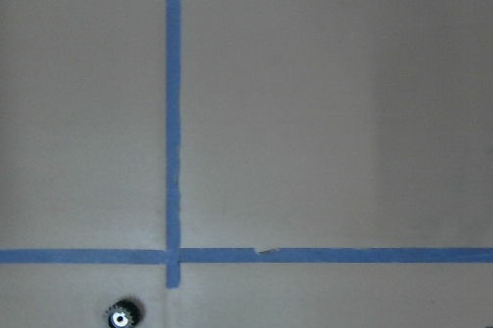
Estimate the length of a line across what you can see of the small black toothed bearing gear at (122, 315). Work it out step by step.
True size ≈ 2.0 cm
Endpoints: (112, 305), (134, 327)
Size in the image = √((134 − 112)² + (327 − 305)²) = 31 px
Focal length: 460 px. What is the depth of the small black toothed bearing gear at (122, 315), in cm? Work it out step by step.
Depth = focal length × true size / size in the image = 460 × 2.0 / 31 = 29.7 cm
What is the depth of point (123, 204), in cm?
30.6
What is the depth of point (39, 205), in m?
0.308
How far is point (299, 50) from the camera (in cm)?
29.8
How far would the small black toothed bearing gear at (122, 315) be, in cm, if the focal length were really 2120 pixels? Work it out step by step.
Depth = focal length × true size / size in the image = 2120 × 2.0 / 31 = 136.8 cm
